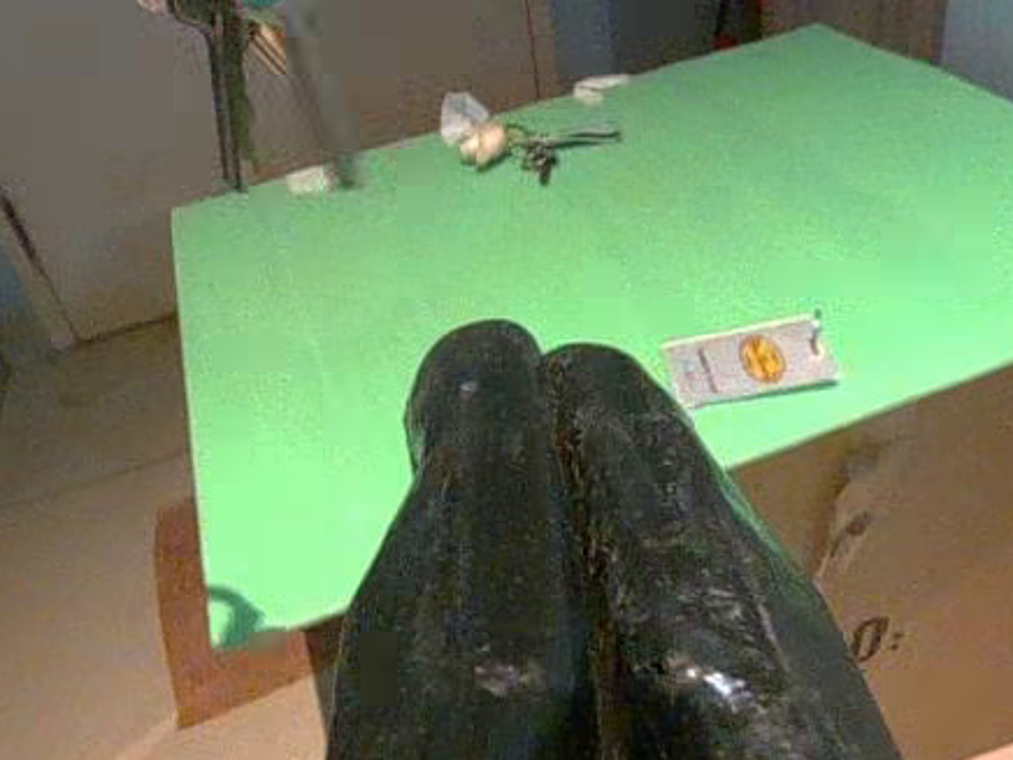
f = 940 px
Using a camera-centered coordinate system with x forward, y left, z up, where is the tag, in cm?
[48.2, -16.0, -1.7]
